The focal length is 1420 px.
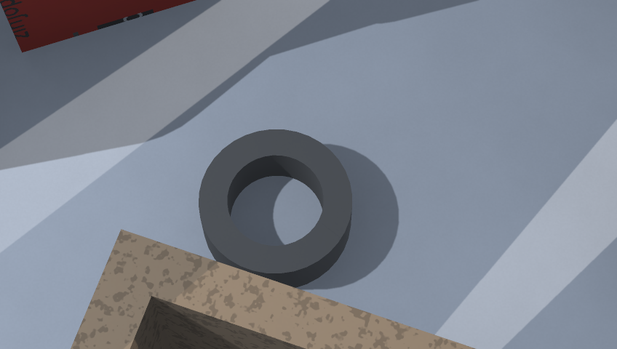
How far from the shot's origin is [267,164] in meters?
0.483

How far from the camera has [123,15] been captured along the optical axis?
1.675ft

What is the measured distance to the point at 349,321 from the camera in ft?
1.152

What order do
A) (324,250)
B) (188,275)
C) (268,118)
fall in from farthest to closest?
(268,118) > (324,250) > (188,275)

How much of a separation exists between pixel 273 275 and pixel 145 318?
0.112 metres

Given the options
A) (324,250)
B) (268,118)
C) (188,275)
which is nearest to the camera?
(188,275)

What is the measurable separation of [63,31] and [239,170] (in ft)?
0.287

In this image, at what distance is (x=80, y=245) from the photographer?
0.485 metres

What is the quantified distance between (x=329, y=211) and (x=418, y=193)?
39mm

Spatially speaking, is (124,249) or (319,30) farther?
(319,30)

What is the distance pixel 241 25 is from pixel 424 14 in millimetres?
67

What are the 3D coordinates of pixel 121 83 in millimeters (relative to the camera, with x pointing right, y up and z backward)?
(-67, 33, -507)

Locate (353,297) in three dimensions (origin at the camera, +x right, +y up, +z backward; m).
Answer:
(0.015, -0.042, -0.478)

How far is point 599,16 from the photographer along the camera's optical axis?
51.6 cm

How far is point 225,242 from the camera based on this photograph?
0.465m

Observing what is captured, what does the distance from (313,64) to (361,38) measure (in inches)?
0.79

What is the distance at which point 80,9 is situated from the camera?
0.497m

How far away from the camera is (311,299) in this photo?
0.353 meters

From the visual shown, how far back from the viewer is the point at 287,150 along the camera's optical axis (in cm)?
47.7

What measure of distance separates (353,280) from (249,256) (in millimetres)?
39

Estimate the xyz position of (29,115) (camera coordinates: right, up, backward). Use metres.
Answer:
(-0.099, 0.021, -0.503)
